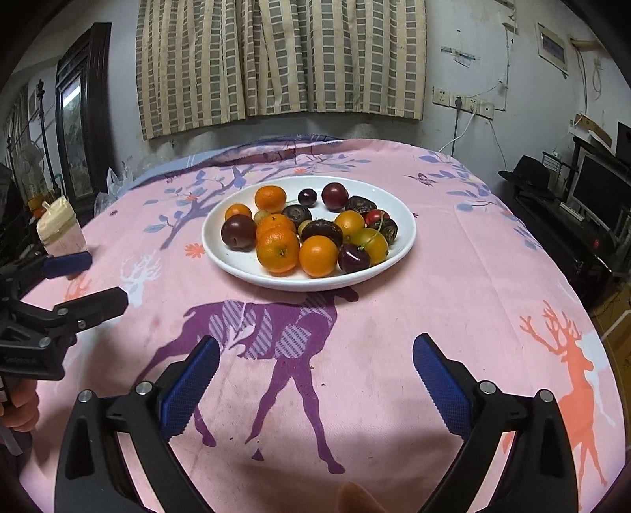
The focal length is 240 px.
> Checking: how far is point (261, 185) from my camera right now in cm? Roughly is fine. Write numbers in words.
thirty-six centimetres
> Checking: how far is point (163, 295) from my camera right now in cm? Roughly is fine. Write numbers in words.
twenty-two centimetres
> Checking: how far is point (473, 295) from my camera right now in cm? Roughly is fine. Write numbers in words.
twenty-one centimetres
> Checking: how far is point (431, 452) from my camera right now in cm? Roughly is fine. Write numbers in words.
eleven centimetres
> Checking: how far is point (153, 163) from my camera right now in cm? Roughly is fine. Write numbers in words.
one hundred three centimetres
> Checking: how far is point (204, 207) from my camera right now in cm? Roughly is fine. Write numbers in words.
thirty-eight centimetres
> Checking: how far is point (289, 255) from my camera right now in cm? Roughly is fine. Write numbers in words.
twenty-two centimetres
